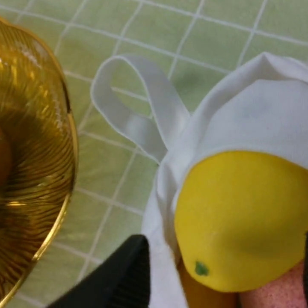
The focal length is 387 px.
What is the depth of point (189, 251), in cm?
16.8
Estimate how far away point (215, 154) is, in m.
0.180
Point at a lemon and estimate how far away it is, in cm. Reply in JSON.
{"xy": [251, 214], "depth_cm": 16.2}
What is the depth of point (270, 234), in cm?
16.3
